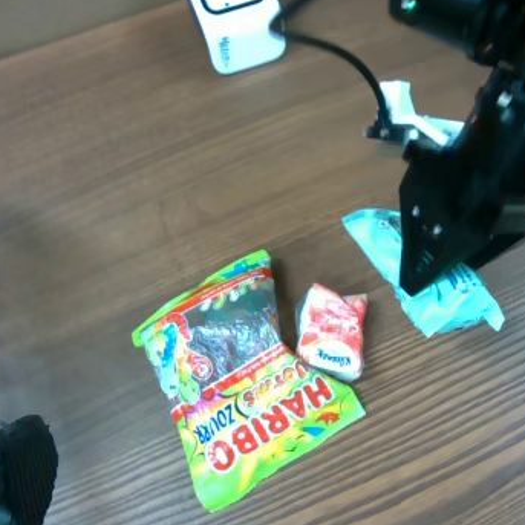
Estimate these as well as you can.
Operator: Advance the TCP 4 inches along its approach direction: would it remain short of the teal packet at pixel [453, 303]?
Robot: Yes.
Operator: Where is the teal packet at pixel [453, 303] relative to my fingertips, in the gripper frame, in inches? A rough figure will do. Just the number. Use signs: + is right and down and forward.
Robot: [+4, +4, +9]
